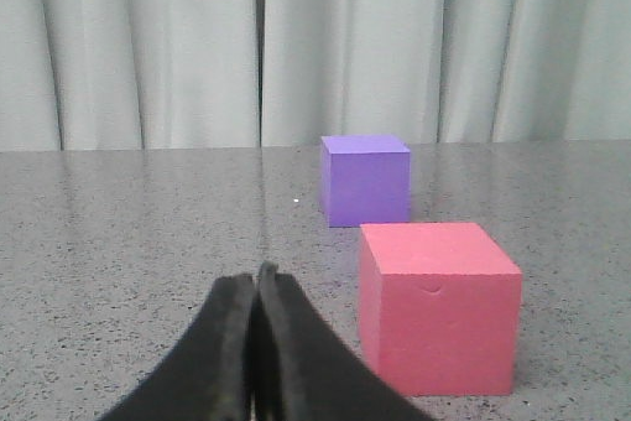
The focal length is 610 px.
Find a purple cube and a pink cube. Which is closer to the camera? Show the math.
Purple cube: at (364, 167), depth ≈ 46.0 cm
Pink cube: at (441, 287), depth ≈ 26.1 cm
Depths: 26.1 < 46.0
Closer: pink cube
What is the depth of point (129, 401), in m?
0.074
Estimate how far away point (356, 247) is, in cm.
43.8
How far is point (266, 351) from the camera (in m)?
0.099
